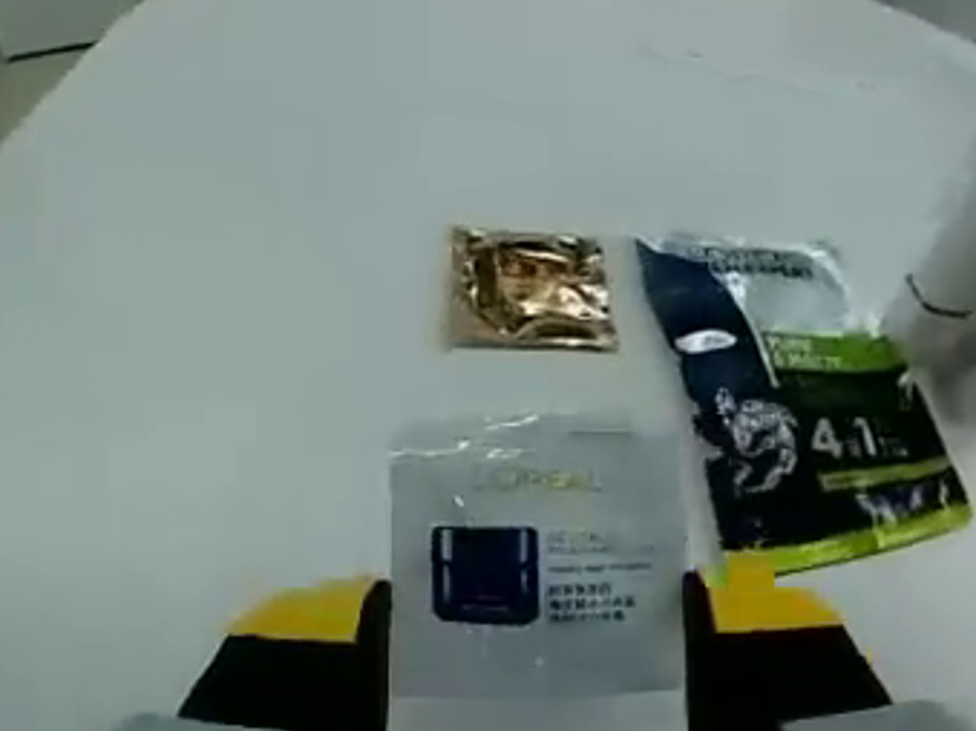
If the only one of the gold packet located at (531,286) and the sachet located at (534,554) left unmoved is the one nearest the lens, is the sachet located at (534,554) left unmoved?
yes

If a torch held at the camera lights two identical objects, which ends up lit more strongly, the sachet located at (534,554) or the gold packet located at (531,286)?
the sachet

